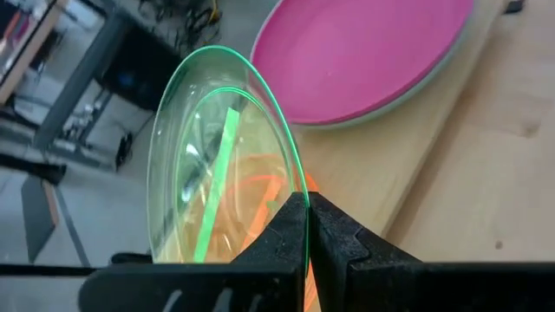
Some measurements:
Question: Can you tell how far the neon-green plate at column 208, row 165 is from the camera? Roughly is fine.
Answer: about 18 centimetres

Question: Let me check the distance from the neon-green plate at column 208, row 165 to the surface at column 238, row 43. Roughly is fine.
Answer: about 207 centimetres

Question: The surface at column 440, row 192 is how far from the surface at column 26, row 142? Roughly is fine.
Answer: about 269 centimetres

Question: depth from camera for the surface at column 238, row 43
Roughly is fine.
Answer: about 206 centimetres

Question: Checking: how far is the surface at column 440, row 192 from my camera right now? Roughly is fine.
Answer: about 22 centimetres

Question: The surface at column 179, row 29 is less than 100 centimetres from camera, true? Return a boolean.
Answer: false

